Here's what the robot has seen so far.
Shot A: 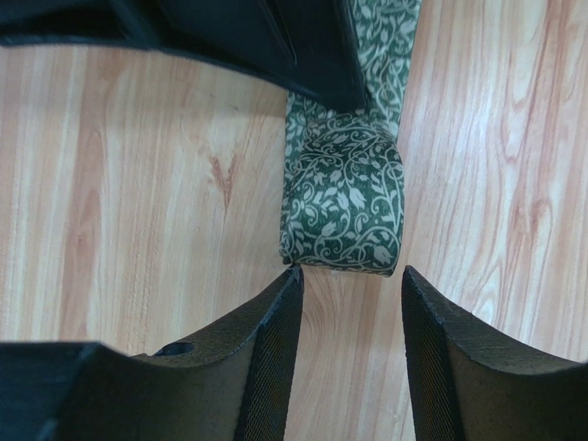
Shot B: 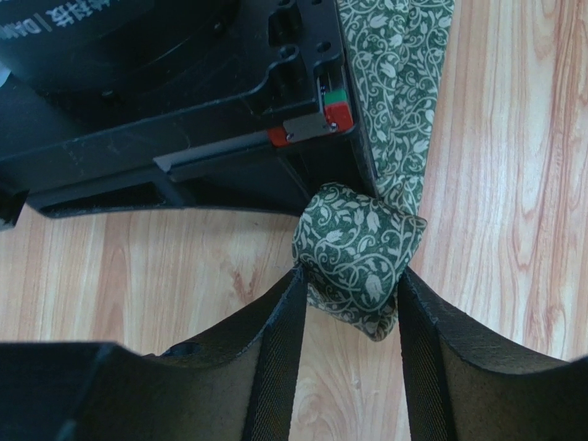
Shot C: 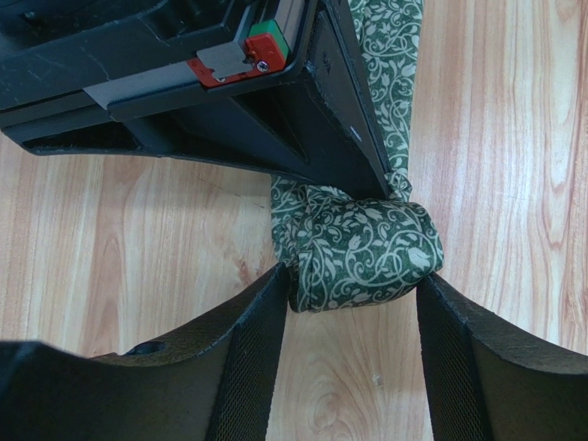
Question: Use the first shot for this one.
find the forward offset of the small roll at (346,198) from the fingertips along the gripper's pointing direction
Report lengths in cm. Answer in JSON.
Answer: {"estimate_cm": 0.7}

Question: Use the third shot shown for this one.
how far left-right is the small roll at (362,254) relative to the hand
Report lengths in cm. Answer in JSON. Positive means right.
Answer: {"right_cm": 0.4}

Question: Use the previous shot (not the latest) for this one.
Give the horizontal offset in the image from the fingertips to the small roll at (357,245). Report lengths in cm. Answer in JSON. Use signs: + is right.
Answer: {"right_cm": 0.2}

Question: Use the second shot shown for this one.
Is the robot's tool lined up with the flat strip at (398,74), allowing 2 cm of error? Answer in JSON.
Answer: {"estimate": false}

